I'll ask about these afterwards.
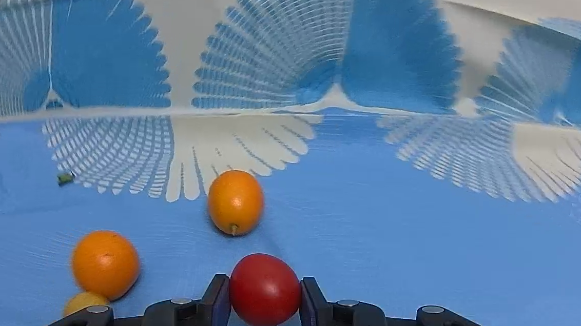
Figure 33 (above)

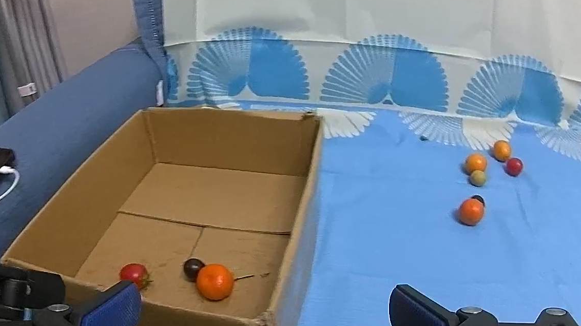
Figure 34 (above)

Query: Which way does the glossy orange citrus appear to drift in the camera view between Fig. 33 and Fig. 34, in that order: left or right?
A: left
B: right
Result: B
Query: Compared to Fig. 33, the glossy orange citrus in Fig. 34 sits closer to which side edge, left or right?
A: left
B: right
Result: B
